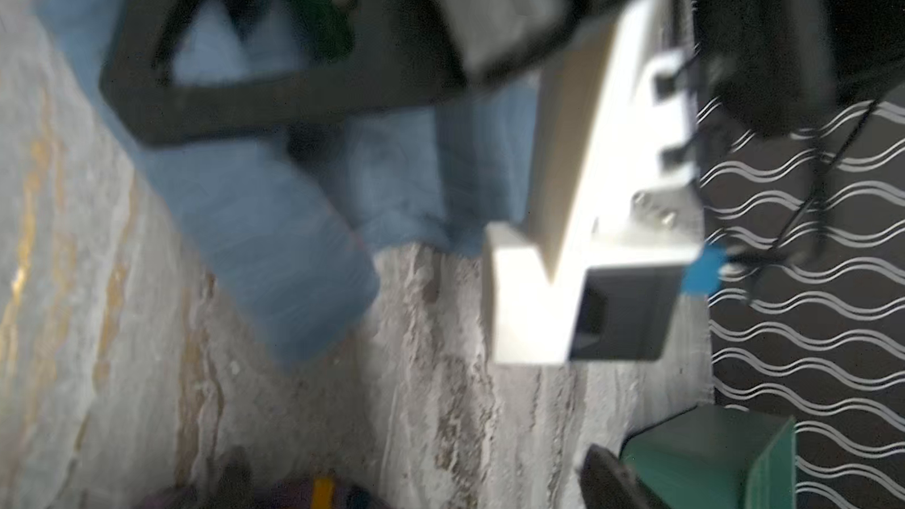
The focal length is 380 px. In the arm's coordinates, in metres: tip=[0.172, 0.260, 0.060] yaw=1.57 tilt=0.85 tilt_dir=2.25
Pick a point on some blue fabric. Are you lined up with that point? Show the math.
Blue fabric: at (286, 204)
Going straight down, the gripper lands at: (308, 411)
Error right in the image ≈ -0.023 m
Error up in the image ≈ 0.063 m
Image right, in the arm's axes = (cos(yaw), sin(yaw)) = (cos(1.57), sin(1.57)) = (0.001, 1.000)
Image up, in the arm's axes = (-sin(yaw), cos(yaw)) = (-1.000, 0.001)
Move = error right × image right + error up × image up = -0.023 × (0.001, 1.000) + 0.063 × (-1.000, 0.001) = (-0.063, -0.023) m
Goal = tip + move = (0.172, 0.260) + (-0.063, -0.023) = (0.109, 0.237) m
Distance to move = √((-0.063)² + (-0.023)²) = 0.067 m
Lined up (within 0.02 m)? 0.067 ≥ 0.02, so no
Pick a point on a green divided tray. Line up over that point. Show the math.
Green divided tray: at (714, 459)
Going straight down, the gripper lands at: (308, 411)
Error right in the image ≈ 0.285 m
Error up in the image ≈ -0.084 m
Image right, in the arm's axes = (cos(yaw), sin(yaw)) = (cos(1.57), sin(1.57)) = (0.001, 1.000)
Image up, in the arm's axes = (-sin(yaw), cos(yaw)) = (-1.000, 0.001)
Move = error right × image right + error up × image up = 0.285 × (0.001, 1.000) + (-0.084) × (-1.000, 0.001) = (0.084, 0.285) m
Goal = tip + move = (0.172, 0.260) + (0.084, 0.285) = (0.256, 0.545) m
Distance to move = √(0.084² + 0.285²) = 0.297 m
Lined up to begin with (within 0.02 m)? 0.297 ≥ 0.02, so no
